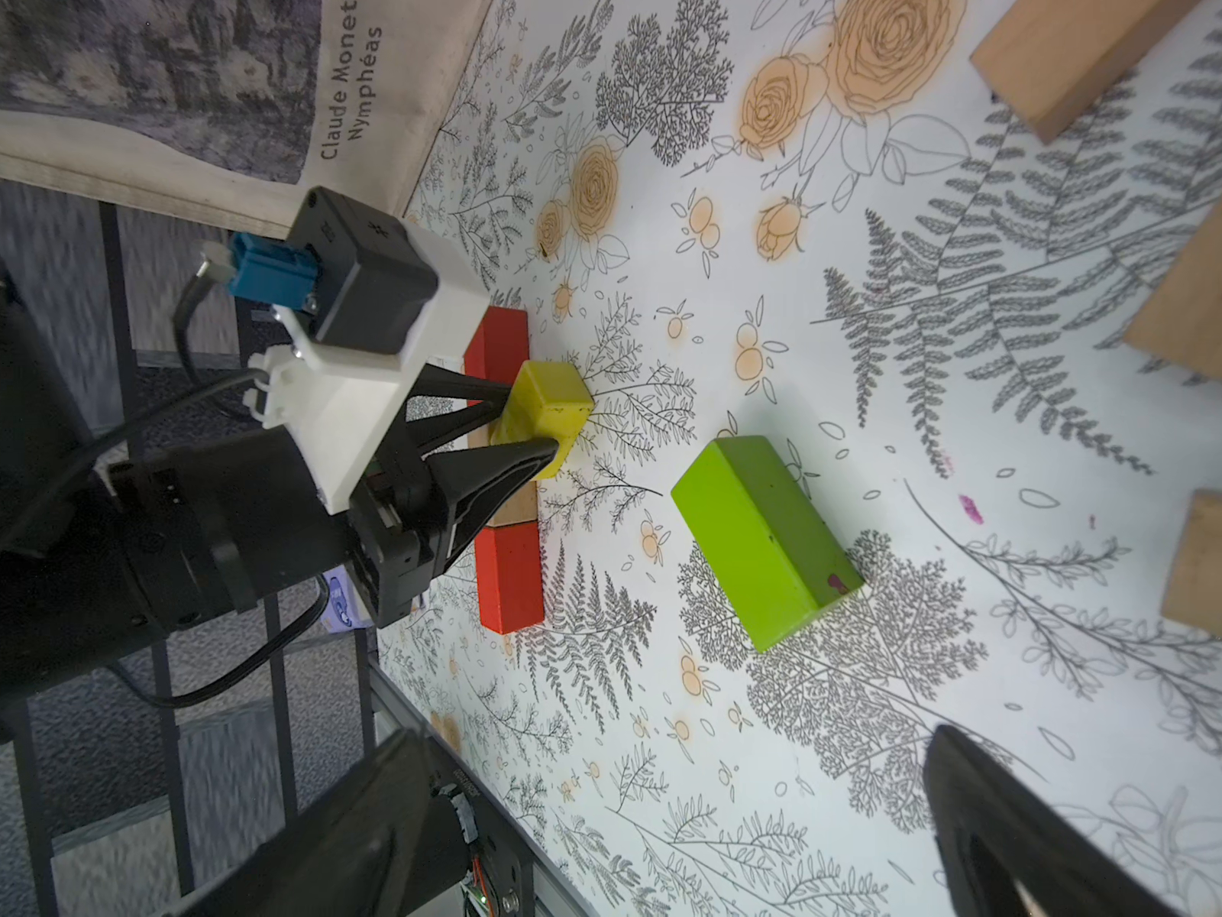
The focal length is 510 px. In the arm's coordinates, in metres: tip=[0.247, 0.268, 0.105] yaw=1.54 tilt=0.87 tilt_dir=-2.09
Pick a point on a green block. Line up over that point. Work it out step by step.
Green block: at (769, 548)
Going straight down, the gripper lands at: (896, 614)
Error right in the image ~ -0.028 m
Error up in the image ~ 0.019 m
Image right, in the arm's axes = (cos(yaw), sin(yaw)) = (cos(1.54), sin(1.54)) = (0.031, 1.000)
Image up, in the arm's axes = (-sin(yaw), cos(yaw)) = (-1.000, 0.031)
Move = error right * image right + error up * image up = -0.028 * (0.031, 1.000) + 0.019 * (-1.000, 0.031) = (-0.020, -0.027) m
Target = tip + move = (0.247, 0.268) + (-0.020, -0.027) = (0.227, 0.241) m
Distance to move = sqrt((-0.020)**2 + (-0.027)**2) = 0.034 m
Lined up before the move (within 0.02 m)? 0.034 >= 0.02, so no
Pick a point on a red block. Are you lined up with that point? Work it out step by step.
Red block: at (498, 341)
Going straight down, the gripper lands at: (896, 614)
Error right in the image ~ -0.222 m
Error up in the image ~ 0.095 m
Image right, in the arm's axes = (cos(yaw), sin(yaw)) = (cos(1.54), sin(1.54)) = (0.031, 1.000)
Image up, in the arm's axes = (-sin(yaw), cos(yaw)) = (-1.000, 0.031)
Move = error right * image right + error up * image up = -0.222 * (0.031, 1.000) + 0.095 * (-1.000, 0.031) = (-0.102, -0.219) m
Target = tip + move = (0.247, 0.268) + (-0.102, -0.219) = (0.145, 0.049) m
Distance to move = sqrt((-0.102)**2 + (-0.219)**2) = 0.242 m
Lined up (within 0.02 m)? 0.242 >= 0.02, so no
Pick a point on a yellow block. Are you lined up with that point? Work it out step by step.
Yellow block: at (551, 406)
Going straight down, the gripper lands at: (896, 614)
Error right in the image ~ -0.162 m
Error up in the image ~ 0.060 m
Image right, in the arm's axes = (cos(yaw), sin(yaw)) = (cos(1.54), sin(1.54)) = (0.031, 1.000)
Image up, in the arm's axes = (-sin(yaw), cos(yaw)) = (-1.000, 0.031)
Move = error right * image right + error up * image up = -0.162 * (0.031, 1.000) + 0.060 * (-1.000, 0.031) = (-0.065, -0.160) m
Target = tip + move = (0.247, 0.268) + (-0.065, -0.160) = (0.182, 0.108) m
Distance to move = sqrt((-0.065)**2 + (-0.160)**2) = 0.173 m
Lined up (within 0.02 m)? 0.173 >= 0.02, so no
